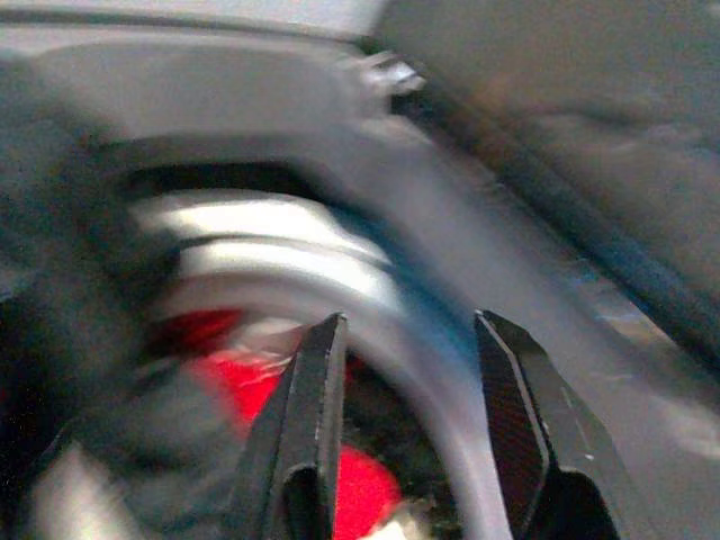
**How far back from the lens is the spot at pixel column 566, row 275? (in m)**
Maybe 0.240 m.

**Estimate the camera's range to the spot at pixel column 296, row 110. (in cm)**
I'd say 31.7 cm.

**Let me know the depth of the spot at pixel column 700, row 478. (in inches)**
I'd say 7.8 in.

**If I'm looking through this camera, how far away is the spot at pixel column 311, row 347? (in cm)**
Around 9.1 cm.

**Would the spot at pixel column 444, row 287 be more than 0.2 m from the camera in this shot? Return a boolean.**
True

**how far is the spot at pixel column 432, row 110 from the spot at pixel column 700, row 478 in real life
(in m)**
The distance is about 0.241 m.

